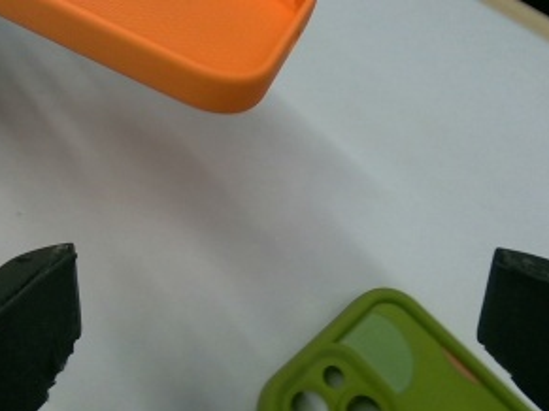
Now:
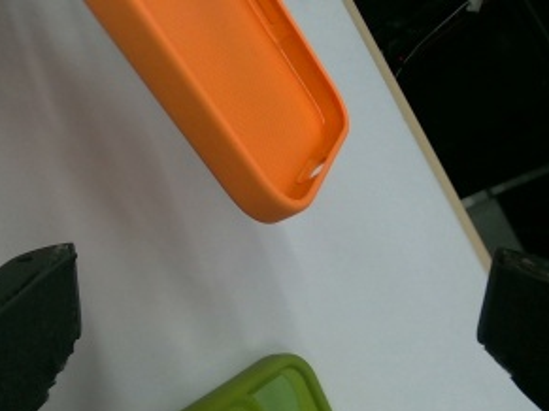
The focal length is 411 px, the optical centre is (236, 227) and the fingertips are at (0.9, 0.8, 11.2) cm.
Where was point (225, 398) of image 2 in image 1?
[308, 352]
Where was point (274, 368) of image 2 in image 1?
[361, 308]
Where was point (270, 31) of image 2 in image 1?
out of view
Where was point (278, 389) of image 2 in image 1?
[373, 328]
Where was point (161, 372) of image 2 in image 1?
[239, 347]
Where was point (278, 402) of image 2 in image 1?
[376, 342]
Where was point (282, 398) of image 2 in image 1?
[380, 337]
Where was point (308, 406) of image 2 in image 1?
[419, 336]
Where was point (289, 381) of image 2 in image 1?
[385, 317]
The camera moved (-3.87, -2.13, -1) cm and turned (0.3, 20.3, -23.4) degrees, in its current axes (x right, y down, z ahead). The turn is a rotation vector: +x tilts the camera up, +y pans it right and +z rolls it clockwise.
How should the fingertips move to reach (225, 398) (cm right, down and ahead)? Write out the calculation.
Match in image 1: (308, 352)
Lens distortion: small
Corrected for the turn = (308, 352) rotated by (-0.3, -20.3, 23.4) degrees = (107, 346)
Shift in x = 107 - 225 = -118 px
Pixels from centre = 107 - 236 = -129 px
Depth = (focal length · move right - pixels from centre · move ahead) / shift = (411 · (-3.87) - (-129) · (-1)) / (-118) = (-1590.57 - 129) / (-118) = -1719.57 / (-118) = 14.6 cm
Right of the camera = (x - centre x) · depth / focal length = (225 - 236) · 14.6 / 411 = -0.4 cm
Down from the camera = (y - centre y) · depth / focal length = (398 - 227) · 14.6 / 411 = 6.1 cm
Offset = (right, down, depth) - fingertips = (-0.4, 6.1, 14.6) - (0.9, 0.8, 11.2) = (-1.3, 5.3, 3.4) cm
Would closing now pinch that exact spot? no
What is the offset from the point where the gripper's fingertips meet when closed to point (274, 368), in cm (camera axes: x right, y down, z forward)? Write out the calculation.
Match in image 1: (361, 308)
Lens distortion: small
Corrected for the turn = (361, 308) rotated by (-0.3, -20.3, 23.4) degrees = (174, 321)
Shift in x = 174 - 274 = -100 px
Pixels from centre = 174 - 236 = -62 px
Depth = (focal length · move right - pixels from centre · move ahead) / shift = (411 · (-3.87) - (-62) · (-1)) / (-100) = (-1590.57 - 62) / (-100) = -1652.57 / (-100) = 16.5 cm
Right of the camera = (x - centre x) · depth / focal length = (274 - 236) · 16.5 / 411 = 1.5 cm
Down from the camera = (y - centre y) · depth / focal length = (368 - 227) · 16.5 / 411 = 5.7 cm
Offset = (right, down, depth) - fingertips = (1.5, 5.7, 16.5) - (0.9, 0.8, 11.2) = (0.6, 4.9, 5.3) cm
Would closing now pinch that exact spot? no
